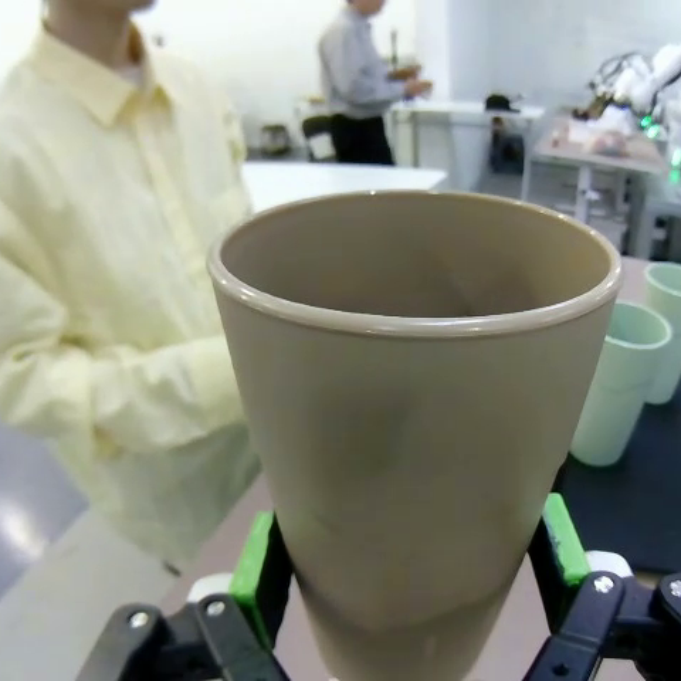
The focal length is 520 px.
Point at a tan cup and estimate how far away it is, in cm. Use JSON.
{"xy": [416, 332], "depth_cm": 7.1}
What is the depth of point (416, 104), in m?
3.290
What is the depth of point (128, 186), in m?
0.515
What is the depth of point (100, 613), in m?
1.183
